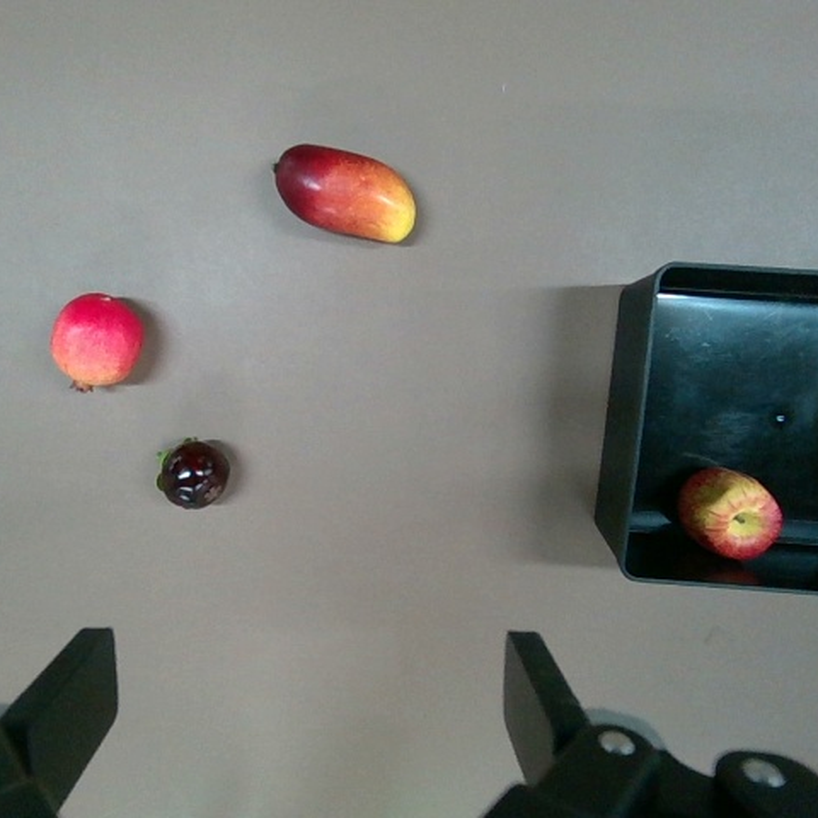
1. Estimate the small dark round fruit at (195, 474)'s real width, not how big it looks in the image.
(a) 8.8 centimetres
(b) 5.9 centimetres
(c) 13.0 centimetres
b
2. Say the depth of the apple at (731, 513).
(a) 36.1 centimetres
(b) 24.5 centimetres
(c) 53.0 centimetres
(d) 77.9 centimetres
c
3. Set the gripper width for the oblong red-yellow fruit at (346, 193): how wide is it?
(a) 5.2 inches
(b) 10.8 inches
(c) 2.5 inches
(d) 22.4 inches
c
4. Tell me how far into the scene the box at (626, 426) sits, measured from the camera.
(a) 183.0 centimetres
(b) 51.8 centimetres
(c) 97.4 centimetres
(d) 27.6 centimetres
b
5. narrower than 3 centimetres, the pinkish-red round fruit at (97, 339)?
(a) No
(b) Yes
a
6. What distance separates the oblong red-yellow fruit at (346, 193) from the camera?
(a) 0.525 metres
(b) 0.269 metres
a
